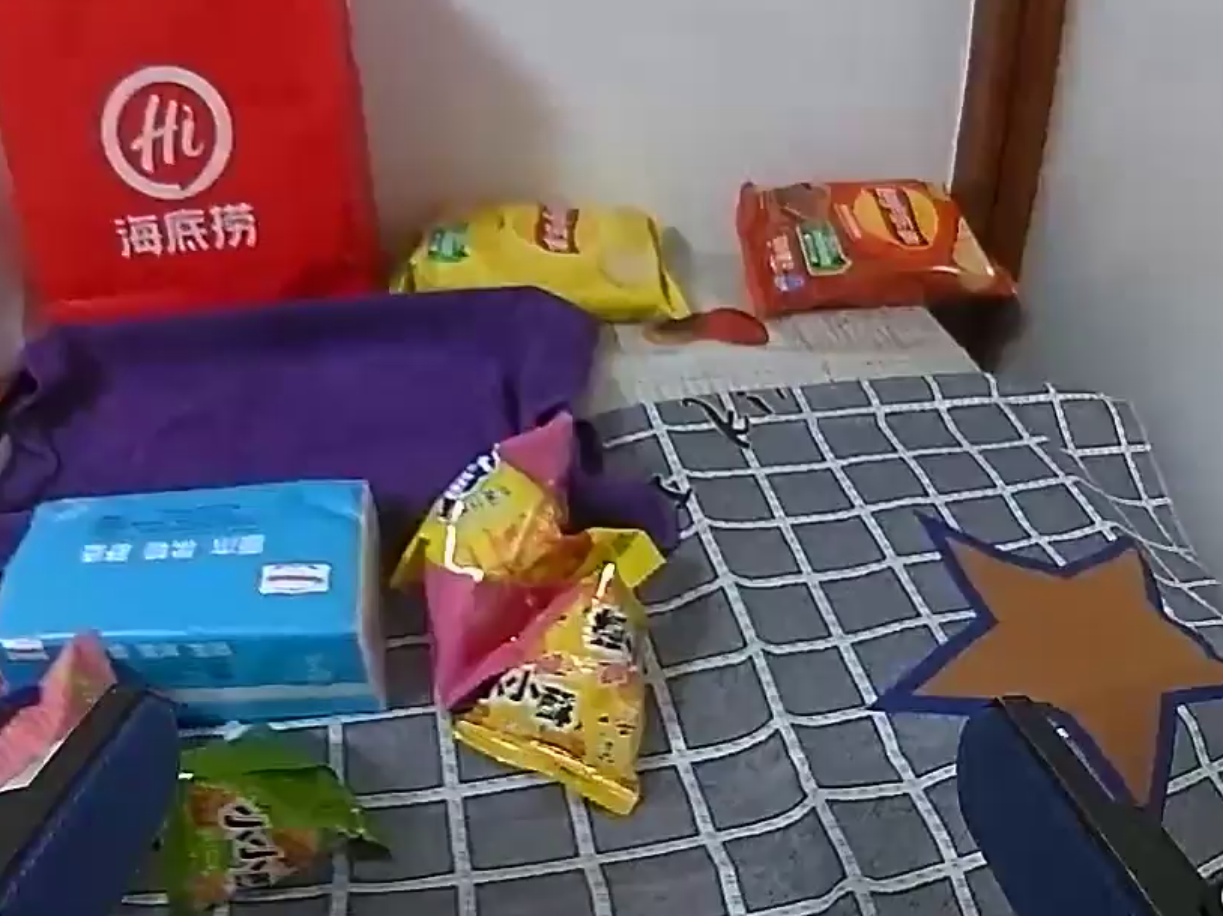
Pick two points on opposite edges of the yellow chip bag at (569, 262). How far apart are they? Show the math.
True size ~ 16.8 cm
Edges: (408, 257), (667, 266)
Size in the image = sqrt((667 - 408)**2 + (266 - 257)**2) = 259 px
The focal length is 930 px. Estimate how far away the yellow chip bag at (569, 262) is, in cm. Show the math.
Distance from the camera = focal length * true size / size in the image = 930 * 16.8 / 259 = 60.3 cm
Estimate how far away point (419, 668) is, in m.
0.361
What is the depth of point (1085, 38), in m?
0.534
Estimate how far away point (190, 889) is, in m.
0.257
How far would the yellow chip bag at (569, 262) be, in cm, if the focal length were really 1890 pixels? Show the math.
Distance from the camera = focal length * true size / size in the image = 1890 * 16.8 / 259 = 122.6 cm
